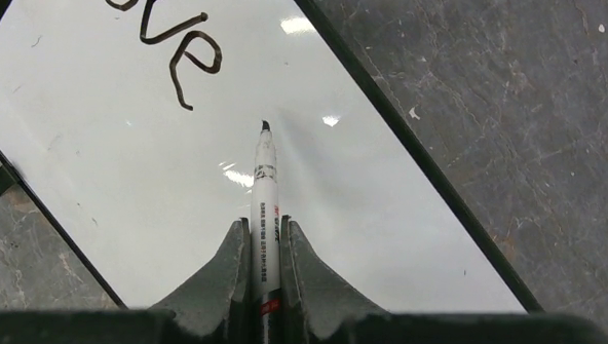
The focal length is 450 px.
Depth ordering question: the spot at pixel (151, 180) in front of the spot at pixel (443, 245) relative to the camera? (Y/N) N.
How far does the spot at pixel (60, 162) lie from the point of view of this shot? Use inches. Reply in plain English. Approximately 9.8 inches.
I want to know how far the spot at pixel (361, 20) is from the camera. Use inches. Reply in plain English. I'd estimate 14.2 inches.
In this picture, how far from the camera is the spot at pixel (488, 59)? Use inches. Reply in plain English. The depth is 15.2 inches.
So how far away from us is the spot at pixel (443, 298) in this picture? Use inches. Reply in plain English. About 7.9 inches from the camera.
how far away is the spot at pixel (151, 180) from the spot at pixel (361, 20)
Use inches. Reply in plain English. Roughly 8.6 inches.
